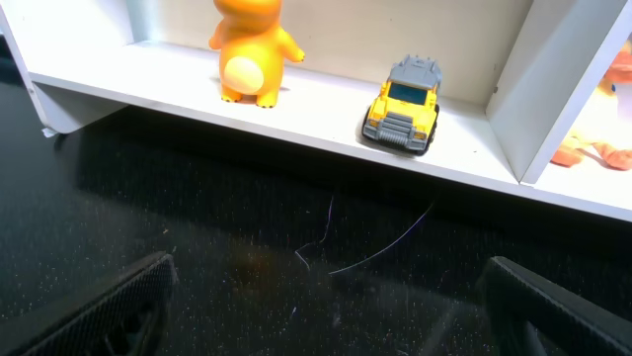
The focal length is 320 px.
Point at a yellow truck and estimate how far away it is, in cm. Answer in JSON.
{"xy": [400, 120], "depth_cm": 27.3}
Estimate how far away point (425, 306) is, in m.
0.267
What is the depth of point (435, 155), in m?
0.295
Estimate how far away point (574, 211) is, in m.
0.384
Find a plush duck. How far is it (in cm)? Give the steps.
Position in the image: (251, 39)
Opposite edges: (220, 53), (304, 53)
Apparent size = 304 - 220 = 84 px
Actual size: about 8.5 cm
Depth = focal length * actual size / apparent size = 320 * 8.5 / 84 = 32.4 cm
